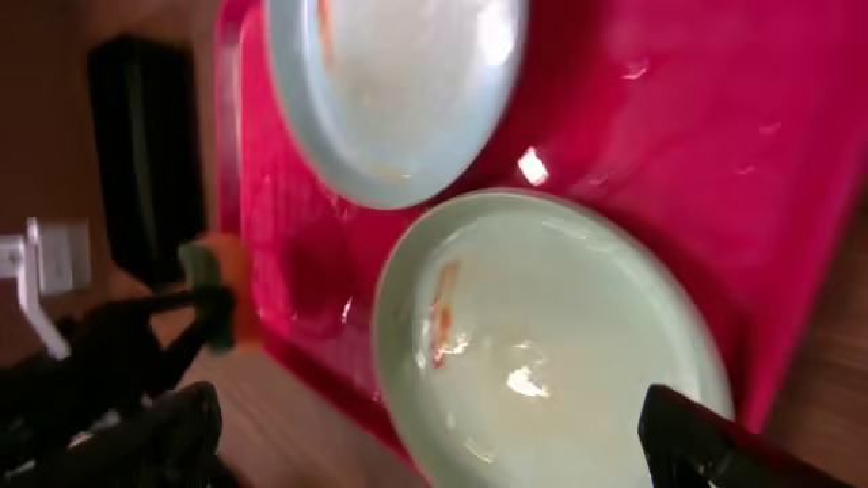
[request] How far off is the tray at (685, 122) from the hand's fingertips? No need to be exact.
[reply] approximately 0.14 m
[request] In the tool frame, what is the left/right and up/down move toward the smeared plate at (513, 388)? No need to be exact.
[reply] right: 0.04 m and down: 0.10 m
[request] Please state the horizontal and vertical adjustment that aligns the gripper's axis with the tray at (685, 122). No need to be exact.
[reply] right: 0.10 m and up: 0.04 m
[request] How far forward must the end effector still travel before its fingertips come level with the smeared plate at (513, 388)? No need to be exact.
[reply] approximately 0.11 m
